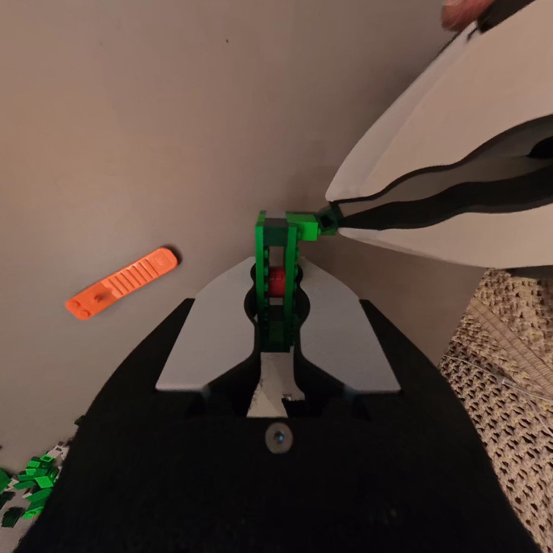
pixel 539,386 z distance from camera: 0.18m
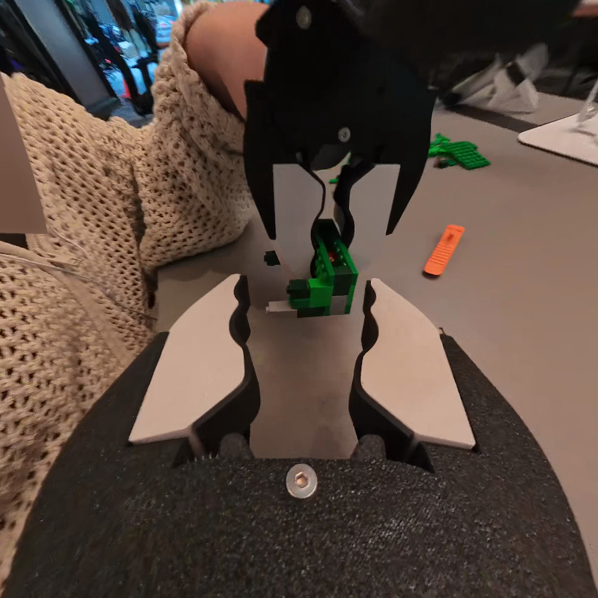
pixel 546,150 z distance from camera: 0.36m
